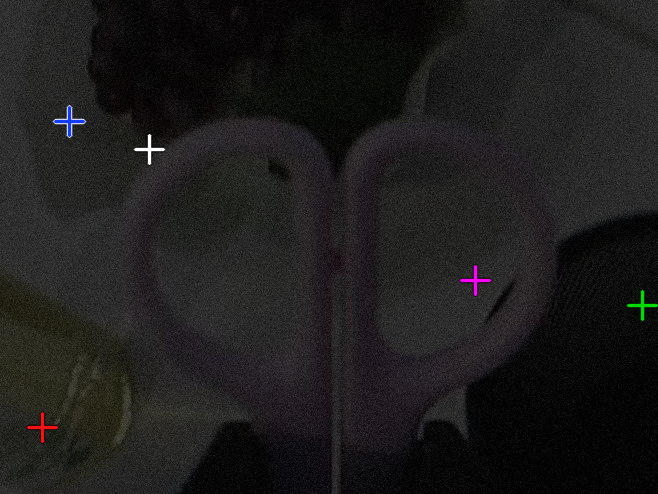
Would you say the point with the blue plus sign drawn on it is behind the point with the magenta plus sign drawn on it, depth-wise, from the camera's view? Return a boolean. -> True
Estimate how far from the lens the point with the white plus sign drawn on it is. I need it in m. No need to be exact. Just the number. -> 0.41
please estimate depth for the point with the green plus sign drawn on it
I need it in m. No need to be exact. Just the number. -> 0.23
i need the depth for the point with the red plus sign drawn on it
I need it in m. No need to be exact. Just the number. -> 0.32
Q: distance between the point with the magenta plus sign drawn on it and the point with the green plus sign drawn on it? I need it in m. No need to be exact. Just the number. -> 0.11
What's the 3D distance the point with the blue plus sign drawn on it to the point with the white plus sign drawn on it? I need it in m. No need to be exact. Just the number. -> 0.04
